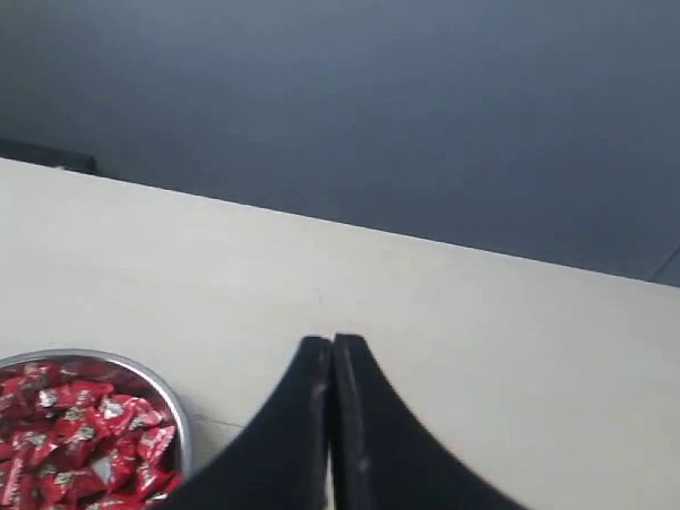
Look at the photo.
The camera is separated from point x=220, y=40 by 89.7 cm.
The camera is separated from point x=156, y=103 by 101.7 cm.
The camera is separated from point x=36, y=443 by 41.1 cm.
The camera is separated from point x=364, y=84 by 86.1 cm.
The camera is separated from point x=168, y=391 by 44.3 cm.
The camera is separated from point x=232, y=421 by 47.1 cm.
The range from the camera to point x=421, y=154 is 90.8 cm.
